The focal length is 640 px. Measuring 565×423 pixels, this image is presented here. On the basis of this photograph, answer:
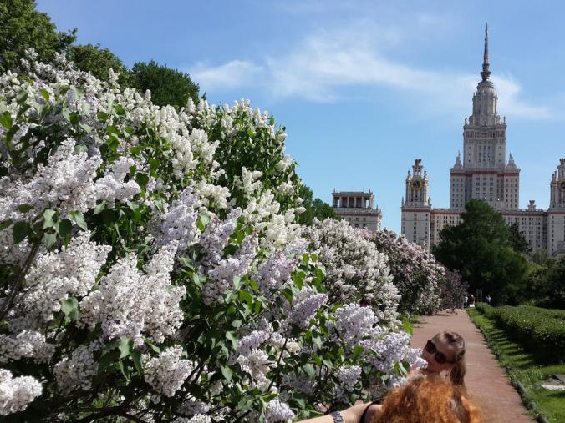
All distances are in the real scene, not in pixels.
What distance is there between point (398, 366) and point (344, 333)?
1.29ft

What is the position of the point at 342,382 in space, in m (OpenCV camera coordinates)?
(0.38, 1.10, 4.07)

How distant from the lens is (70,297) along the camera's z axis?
9.08 feet

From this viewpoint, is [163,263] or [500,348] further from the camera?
[500,348]

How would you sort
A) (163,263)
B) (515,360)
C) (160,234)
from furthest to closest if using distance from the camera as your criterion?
(515,360)
(160,234)
(163,263)

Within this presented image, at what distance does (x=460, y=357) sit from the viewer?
3409 millimetres

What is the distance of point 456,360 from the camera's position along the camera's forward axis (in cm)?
341

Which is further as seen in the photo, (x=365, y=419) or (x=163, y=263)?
(x=163, y=263)

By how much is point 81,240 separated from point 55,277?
191 millimetres

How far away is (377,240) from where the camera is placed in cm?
2623

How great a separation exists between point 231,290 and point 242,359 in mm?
585

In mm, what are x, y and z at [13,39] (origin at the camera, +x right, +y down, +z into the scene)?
(-10020, -6421, 23828)

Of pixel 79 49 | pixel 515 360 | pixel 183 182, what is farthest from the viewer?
pixel 79 49

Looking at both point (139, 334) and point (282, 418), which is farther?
point (282, 418)

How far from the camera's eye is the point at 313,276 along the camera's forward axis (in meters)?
4.77

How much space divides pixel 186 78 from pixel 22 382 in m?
29.4

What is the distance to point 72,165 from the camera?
8.78 ft

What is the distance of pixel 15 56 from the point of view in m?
22.7

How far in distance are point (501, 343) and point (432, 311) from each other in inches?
622

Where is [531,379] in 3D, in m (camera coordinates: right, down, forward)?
(5.53, 3.73, 14.10)

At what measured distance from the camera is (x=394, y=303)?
52.6 feet

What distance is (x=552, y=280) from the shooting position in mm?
46008

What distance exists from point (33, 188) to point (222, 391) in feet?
5.76
